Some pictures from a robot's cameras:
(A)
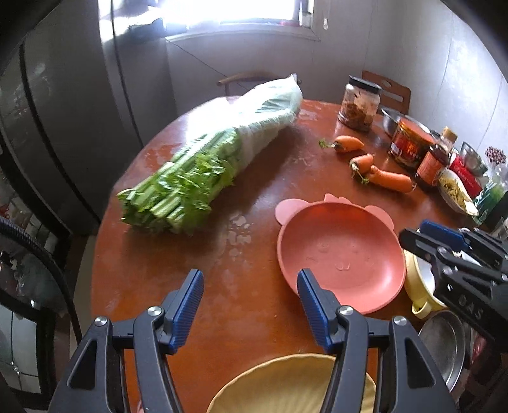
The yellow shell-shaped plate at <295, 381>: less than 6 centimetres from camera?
No.
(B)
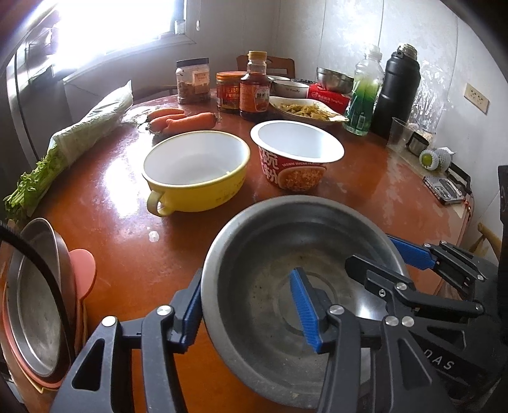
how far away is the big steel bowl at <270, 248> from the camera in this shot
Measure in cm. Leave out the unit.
14.8
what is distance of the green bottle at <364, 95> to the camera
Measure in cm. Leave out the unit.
30.5
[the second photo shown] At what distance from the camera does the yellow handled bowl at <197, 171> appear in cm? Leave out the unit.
22.3
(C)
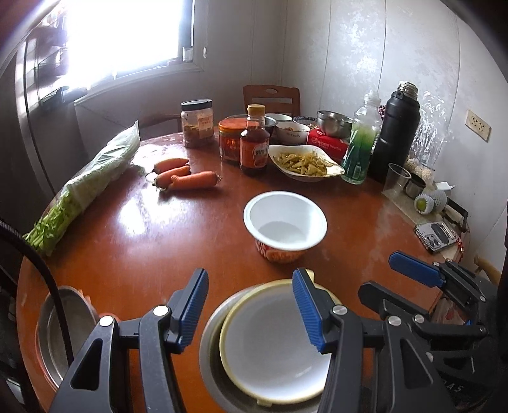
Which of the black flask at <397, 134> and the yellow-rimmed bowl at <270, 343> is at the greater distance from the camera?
black flask
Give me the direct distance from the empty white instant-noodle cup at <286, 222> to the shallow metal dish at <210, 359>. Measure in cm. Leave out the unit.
22.6
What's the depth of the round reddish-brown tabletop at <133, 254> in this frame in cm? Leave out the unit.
25.4
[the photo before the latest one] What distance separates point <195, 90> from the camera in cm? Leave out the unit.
43.2
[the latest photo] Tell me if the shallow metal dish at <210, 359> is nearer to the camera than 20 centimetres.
Yes.
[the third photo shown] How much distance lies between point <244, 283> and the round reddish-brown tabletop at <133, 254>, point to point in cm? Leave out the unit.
17.3
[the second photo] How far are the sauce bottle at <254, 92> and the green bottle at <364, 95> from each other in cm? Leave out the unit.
24.0
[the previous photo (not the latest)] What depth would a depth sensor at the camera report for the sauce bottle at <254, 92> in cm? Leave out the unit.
31.4
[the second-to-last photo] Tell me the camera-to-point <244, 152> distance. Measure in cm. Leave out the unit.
18.9
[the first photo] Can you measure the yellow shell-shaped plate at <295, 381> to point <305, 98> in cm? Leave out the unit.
139.4
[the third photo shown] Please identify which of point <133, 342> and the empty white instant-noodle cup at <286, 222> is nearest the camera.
point <133, 342>
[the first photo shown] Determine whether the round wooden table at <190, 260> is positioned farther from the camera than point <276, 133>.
No.
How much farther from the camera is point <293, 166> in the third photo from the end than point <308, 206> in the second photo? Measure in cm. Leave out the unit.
15.9
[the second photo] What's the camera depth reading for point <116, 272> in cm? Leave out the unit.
14.1
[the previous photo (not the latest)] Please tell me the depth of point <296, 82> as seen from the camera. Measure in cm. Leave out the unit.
50.8
